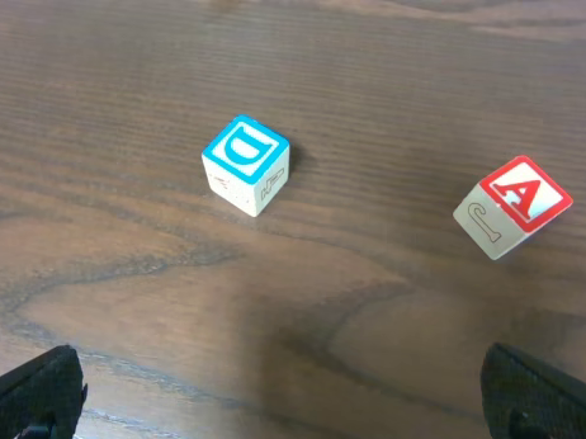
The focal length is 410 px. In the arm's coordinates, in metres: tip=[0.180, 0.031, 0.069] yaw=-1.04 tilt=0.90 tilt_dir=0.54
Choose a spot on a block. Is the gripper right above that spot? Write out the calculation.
Block: pixel (516, 198)
Spot straight below the gripper: (276, 403)
Error right in the image ≈ 0.101 m
Error up in the image ≈ 0.079 m
Image right, in the arm's axes = (cos(yaw), sin(yaw)) = (cos(-1.04), sin(-1.04)) = (0.506, -0.862)
Image up, in the arm's axes = (-sin(yaw), cos(yaw)) = (0.862, 0.506)
Move = error right × image right + error up × image up = 0.101 × (0.506, -0.862) + 0.079 × (0.862, 0.506) = (0.119, -0.047) m
Goal = tip + move = (0.180, 0.031) + (0.119, -0.047) = (0.299, -0.016) m
Length of the move = √(0.119² + (-0.047)²) = 0.128 m
Lined up (within 0.02 m)? 0.128 ≥ 0.02, so no
